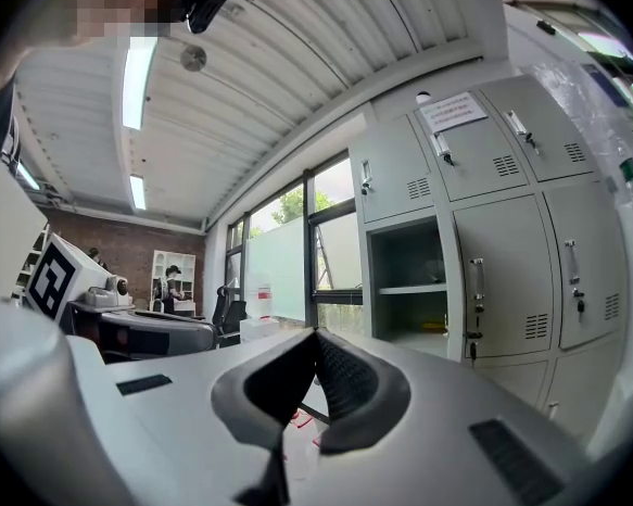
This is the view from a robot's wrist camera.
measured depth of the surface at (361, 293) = 4 feet
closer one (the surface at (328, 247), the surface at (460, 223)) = the surface at (460, 223)
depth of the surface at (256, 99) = 4 feet
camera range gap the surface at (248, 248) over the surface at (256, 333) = 5 feet
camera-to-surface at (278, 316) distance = 7 feet
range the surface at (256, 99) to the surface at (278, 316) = 8 feet
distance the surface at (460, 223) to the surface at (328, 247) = 5 feet
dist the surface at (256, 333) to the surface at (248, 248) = 6 feet
